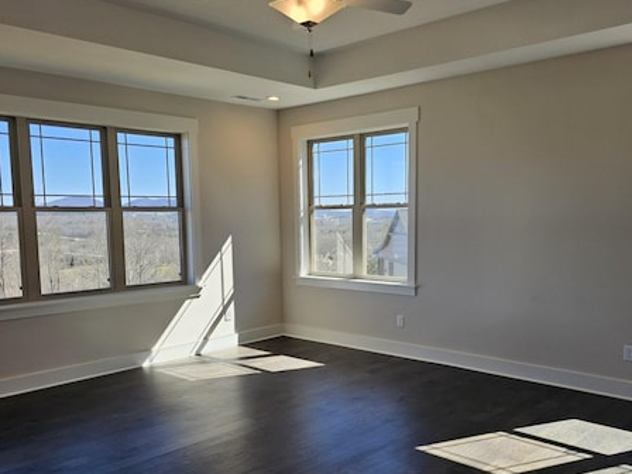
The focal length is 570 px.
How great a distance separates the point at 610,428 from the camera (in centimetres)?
363

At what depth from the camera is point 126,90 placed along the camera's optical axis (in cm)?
547

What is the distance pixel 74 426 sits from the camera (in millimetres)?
3952

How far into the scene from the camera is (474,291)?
5.11 metres

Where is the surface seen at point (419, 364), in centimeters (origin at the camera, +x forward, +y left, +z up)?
(533, -99, -122)

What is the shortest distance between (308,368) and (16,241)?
273cm

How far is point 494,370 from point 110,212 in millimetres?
3803

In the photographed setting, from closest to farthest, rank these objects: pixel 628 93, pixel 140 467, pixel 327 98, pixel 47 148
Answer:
pixel 140 467
pixel 628 93
pixel 47 148
pixel 327 98

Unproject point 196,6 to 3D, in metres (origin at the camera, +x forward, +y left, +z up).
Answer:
(4.33, 0.86, 1.68)

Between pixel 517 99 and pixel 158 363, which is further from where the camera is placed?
pixel 158 363

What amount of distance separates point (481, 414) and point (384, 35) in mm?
3238

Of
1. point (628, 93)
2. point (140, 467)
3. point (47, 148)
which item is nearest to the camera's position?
point (140, 467)

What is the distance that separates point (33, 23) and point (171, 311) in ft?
9.58

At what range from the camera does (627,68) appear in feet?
13.7

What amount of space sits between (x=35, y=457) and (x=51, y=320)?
1778mm

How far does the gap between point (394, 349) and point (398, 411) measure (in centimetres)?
171

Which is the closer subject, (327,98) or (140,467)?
(140,467)

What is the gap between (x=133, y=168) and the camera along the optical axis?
5636 mm

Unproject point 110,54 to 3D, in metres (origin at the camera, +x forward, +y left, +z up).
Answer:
(4.39, 1.51, 1.34)

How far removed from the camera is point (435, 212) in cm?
538

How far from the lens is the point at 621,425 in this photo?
12.0 ft

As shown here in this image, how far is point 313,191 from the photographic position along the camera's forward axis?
21.7 feet

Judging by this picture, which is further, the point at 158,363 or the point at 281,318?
the point at 281,318
